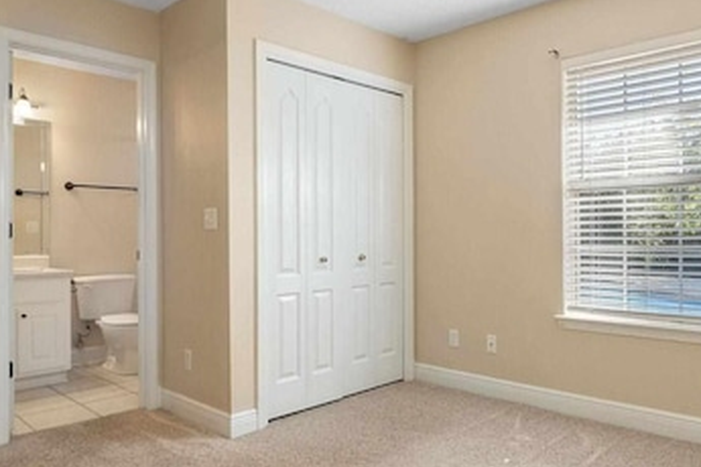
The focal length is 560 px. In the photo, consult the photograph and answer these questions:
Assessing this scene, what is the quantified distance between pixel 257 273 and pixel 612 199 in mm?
2130

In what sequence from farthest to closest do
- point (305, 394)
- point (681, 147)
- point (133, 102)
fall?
point (133, 102) > point (305, 394) > point (681, 147)

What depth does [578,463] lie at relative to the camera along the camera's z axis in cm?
270

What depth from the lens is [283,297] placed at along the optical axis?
3.44m

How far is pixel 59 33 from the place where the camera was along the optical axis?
10.8 feet

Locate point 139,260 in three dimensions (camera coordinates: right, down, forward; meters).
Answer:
(-1.36, 0.18, 3.69)

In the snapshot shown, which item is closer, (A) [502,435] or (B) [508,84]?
(A) [502,435]

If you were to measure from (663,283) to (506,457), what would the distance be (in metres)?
1.32

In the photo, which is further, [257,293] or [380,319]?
[380,319]

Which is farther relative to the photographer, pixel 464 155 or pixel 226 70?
pixel 464 155

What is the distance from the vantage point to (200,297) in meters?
3.36

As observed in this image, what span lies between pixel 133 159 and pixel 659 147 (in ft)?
13.9

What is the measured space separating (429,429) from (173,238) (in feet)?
6.39

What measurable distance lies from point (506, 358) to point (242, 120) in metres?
2.27

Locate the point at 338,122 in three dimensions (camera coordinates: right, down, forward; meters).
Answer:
(-0.07, -0.74, 3.77)

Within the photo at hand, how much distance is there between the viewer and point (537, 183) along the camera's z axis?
3.57 m

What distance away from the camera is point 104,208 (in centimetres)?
510

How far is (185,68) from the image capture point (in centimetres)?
348

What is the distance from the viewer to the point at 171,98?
3602 millimetres

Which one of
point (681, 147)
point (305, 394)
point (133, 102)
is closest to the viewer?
point (681, 147)

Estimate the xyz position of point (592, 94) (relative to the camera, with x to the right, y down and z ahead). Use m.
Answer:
(1.46, -0.84, 3.35)

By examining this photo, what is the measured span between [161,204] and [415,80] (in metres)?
2.07

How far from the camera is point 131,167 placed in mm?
5134
